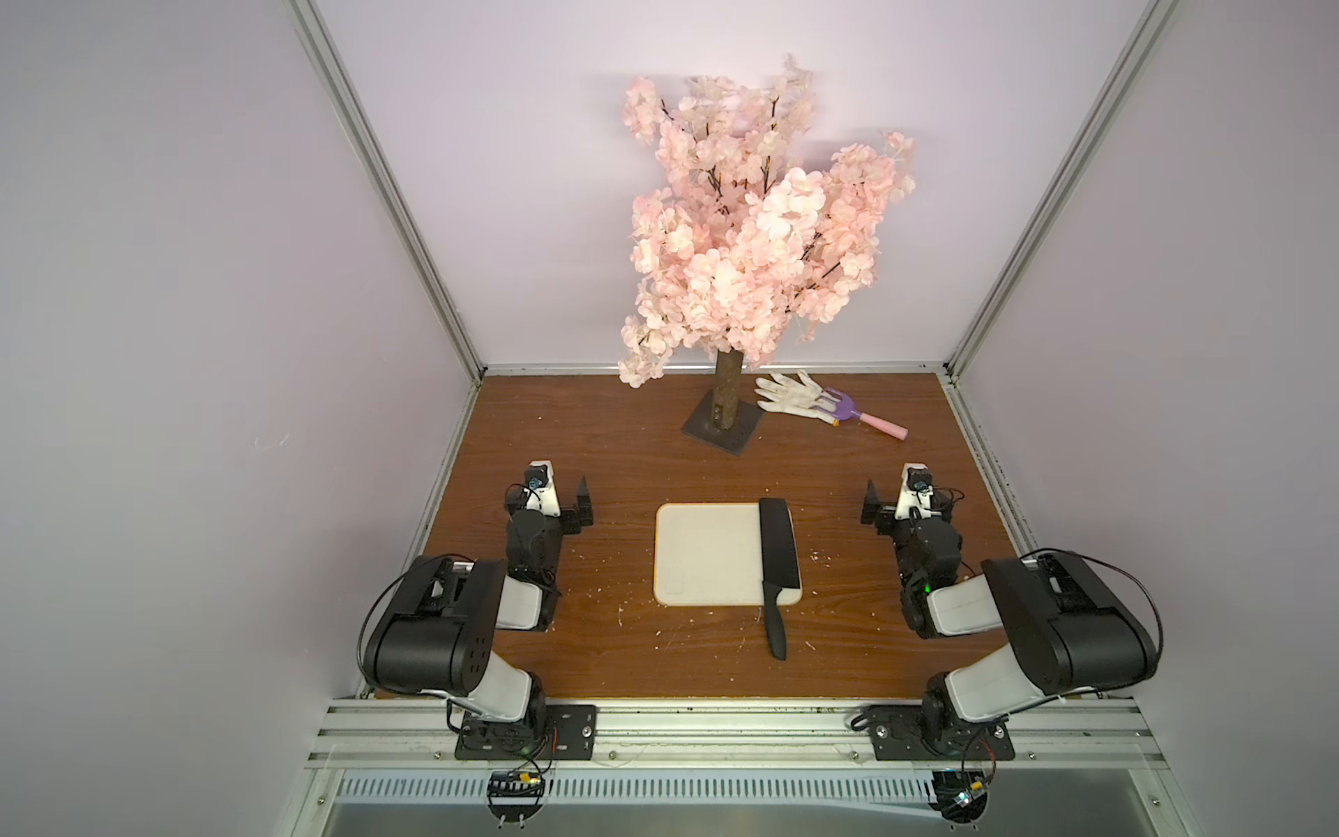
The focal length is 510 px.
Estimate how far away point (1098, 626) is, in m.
0.46
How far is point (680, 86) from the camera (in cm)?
78.4
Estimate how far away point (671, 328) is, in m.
0.73
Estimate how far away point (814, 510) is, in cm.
99.1
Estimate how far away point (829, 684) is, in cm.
79.5
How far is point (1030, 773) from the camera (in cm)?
71.8
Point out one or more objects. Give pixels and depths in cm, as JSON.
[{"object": "purple pink garden rake", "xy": [846, 409], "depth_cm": 113.6}, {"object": "aluminium front rail", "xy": [1084, 732], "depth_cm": 75.8}, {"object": "white work glove", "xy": [777, 391], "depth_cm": 118.7}, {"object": "pink cherry blossom tree", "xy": [738, 245], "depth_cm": 61.7}]
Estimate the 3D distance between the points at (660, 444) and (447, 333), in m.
0.55
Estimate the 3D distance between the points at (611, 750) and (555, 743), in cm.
8.2
